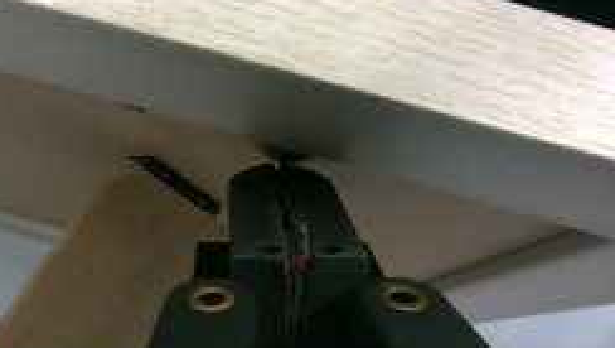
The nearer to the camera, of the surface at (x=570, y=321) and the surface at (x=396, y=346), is the surface at (x=396, y=346).
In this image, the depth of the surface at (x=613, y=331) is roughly twelve inches.
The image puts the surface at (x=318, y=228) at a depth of three inches.
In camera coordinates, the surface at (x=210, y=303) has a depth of three inches.
